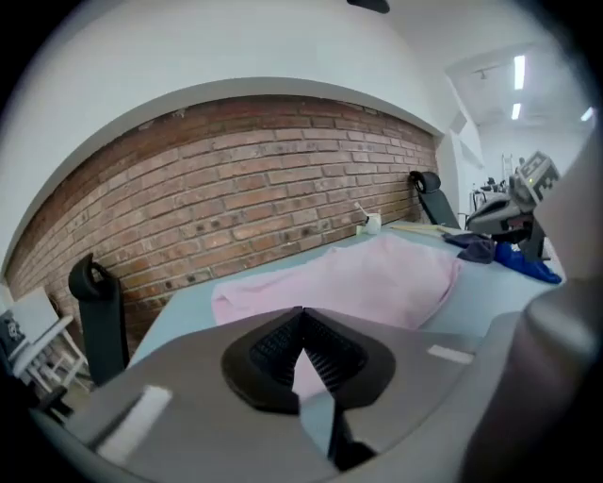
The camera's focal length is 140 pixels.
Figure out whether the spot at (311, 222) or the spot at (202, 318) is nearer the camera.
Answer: The spot at (202, 318).
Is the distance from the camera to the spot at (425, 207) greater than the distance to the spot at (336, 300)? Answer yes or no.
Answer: Yes.
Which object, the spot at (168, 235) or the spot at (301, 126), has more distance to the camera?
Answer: The spot at (301, 126).
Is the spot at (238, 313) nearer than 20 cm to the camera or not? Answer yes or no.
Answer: No.
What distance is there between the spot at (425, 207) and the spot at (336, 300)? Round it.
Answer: Around 78 cm.
